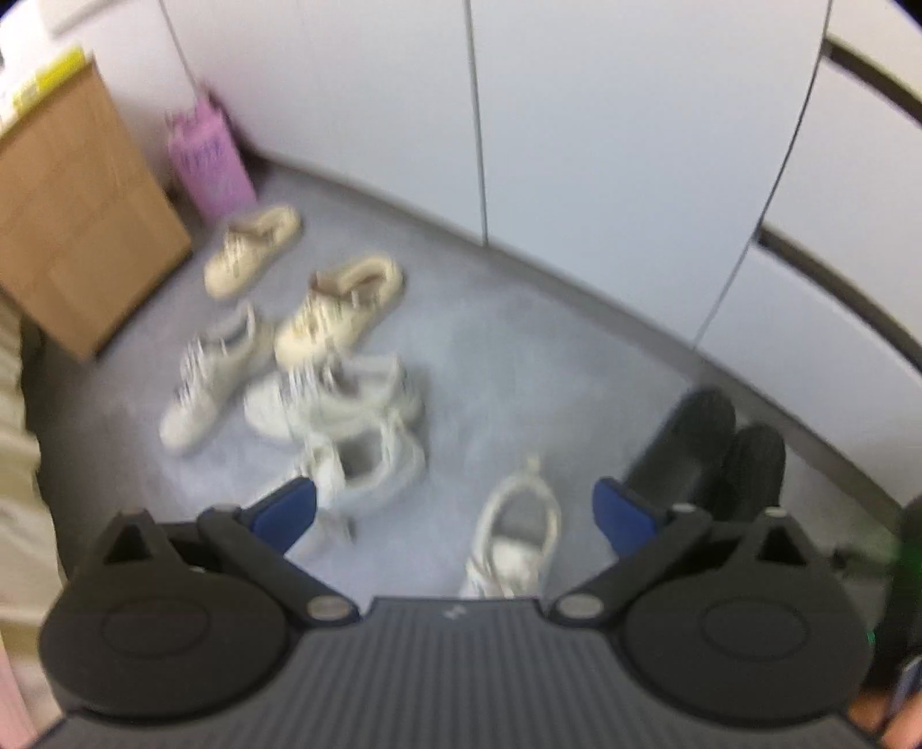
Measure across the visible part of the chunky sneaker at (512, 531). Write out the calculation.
Actual size ≈ 9.6 cm
Endpoints: (477, 522), (557, 543)
Size in pixels = sqrt((557 - 477)^2 + (543 - 522)^2) = 83 px
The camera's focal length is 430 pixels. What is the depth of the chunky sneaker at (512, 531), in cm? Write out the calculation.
Distance from the camera = focal length * actual size / size in pixels = 430 * 9.6 / 83 = 49.7 cm
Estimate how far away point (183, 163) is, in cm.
78.9
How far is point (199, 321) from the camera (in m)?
0.661
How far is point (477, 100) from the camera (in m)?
0.463
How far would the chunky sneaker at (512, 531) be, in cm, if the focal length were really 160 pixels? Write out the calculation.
Distance from the camera = focal length * actual size / size in pixels = 160 * 9.6 / 83 = 18.5 cm
